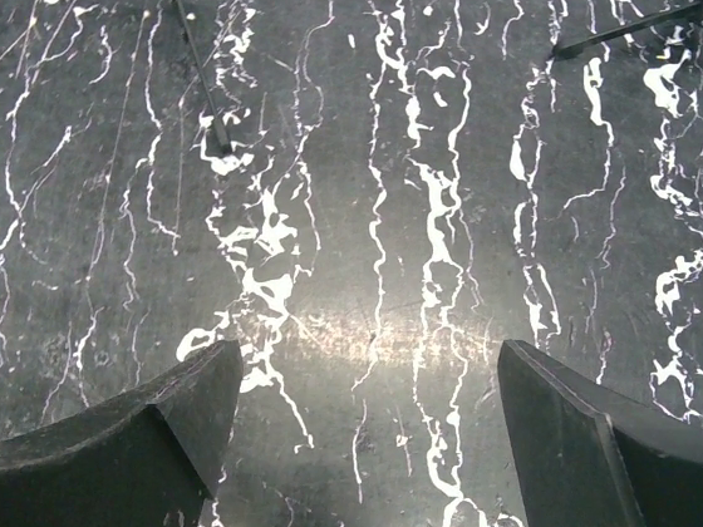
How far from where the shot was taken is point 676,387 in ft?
1.046

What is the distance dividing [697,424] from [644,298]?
0.082 m

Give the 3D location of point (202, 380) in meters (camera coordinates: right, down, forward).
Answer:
(-0.032, 0.025, 0.117)

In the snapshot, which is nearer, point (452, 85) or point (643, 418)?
point (643, 418)

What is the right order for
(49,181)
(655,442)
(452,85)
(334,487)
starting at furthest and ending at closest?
(452,85)
(49,181)
(334,487)
(655,442)

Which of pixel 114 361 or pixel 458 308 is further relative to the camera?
pixel 458 308

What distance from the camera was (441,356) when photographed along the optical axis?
31.0 cm

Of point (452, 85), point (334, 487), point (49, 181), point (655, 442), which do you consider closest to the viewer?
point (655, 442)

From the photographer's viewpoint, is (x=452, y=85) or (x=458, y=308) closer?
(x=458, y=308)

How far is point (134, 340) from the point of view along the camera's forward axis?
29.6 centimetres

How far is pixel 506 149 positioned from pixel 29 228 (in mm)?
286

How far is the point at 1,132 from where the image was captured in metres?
0.320

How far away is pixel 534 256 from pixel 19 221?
11.72 inches

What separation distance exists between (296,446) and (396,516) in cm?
6.5

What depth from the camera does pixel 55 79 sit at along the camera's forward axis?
33.2 cm

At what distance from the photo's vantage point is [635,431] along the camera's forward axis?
0.079 metres

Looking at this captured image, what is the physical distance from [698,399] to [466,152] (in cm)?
20.9

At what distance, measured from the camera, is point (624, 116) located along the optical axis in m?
0.367

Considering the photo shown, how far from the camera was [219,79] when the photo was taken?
13.51 inches

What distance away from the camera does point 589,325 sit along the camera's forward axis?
324mm

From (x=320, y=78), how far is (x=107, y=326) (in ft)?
0.643

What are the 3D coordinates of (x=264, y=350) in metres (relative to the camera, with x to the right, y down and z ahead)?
(-0.048, 0.048, 0.301)

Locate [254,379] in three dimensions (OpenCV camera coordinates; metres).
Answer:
(-0.053, 0.063, 0.297)
